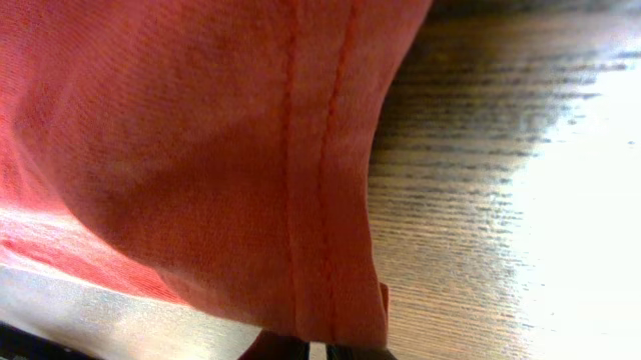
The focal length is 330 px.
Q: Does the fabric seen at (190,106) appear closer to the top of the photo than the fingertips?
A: yes
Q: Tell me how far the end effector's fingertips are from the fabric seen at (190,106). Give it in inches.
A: ~2.6 in
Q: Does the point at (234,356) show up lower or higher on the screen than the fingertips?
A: lower
